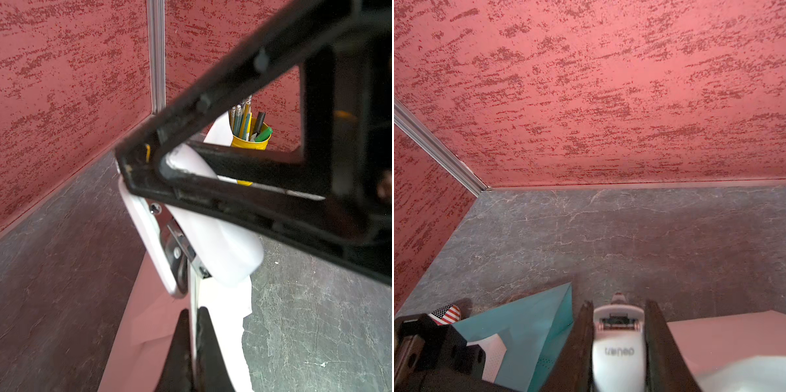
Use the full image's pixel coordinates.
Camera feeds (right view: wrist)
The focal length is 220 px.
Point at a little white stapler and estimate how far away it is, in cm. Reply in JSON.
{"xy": [617, 346], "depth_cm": 6.8}
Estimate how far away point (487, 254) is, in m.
0.55
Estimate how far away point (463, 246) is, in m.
0.59
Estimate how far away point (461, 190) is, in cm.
71.5
